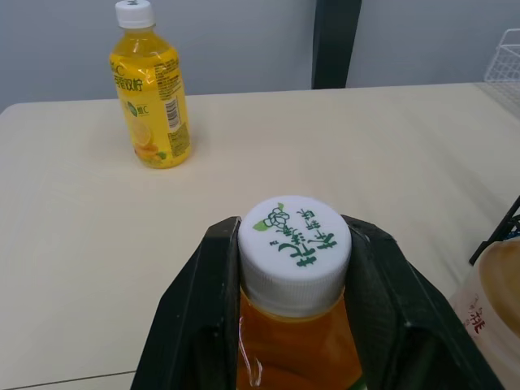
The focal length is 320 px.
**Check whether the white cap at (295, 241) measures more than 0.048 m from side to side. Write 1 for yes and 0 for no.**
0

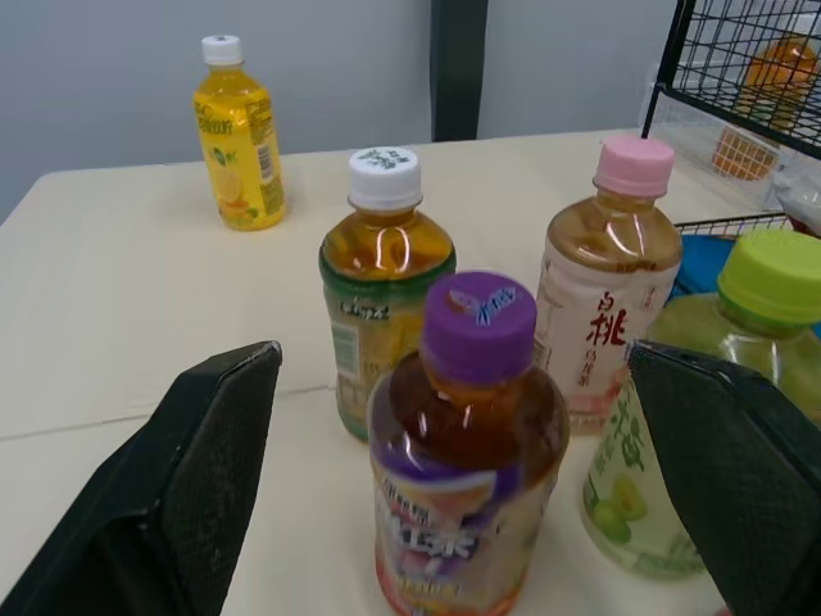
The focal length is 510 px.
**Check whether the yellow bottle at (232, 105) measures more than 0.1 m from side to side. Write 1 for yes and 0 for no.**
0

